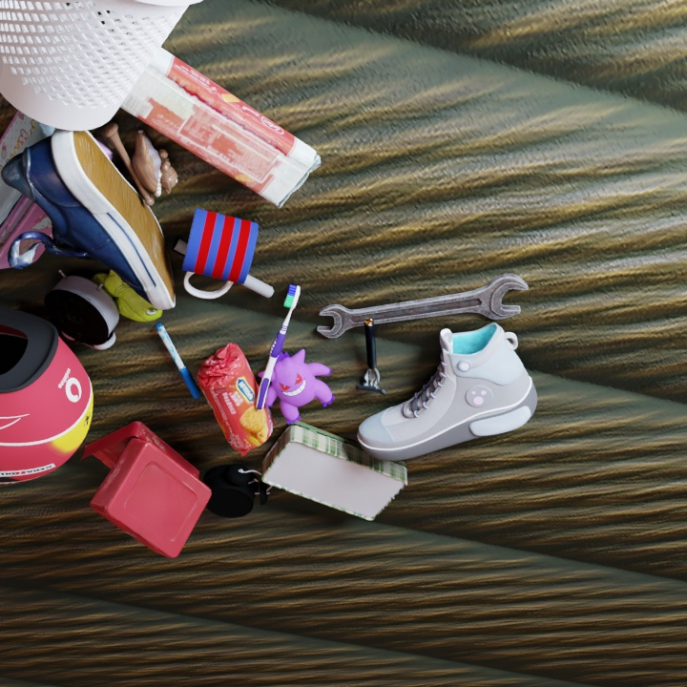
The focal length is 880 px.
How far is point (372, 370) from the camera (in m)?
1.17
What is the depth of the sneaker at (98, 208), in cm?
98.7
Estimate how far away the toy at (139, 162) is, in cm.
98.6
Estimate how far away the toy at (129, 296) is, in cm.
113.0
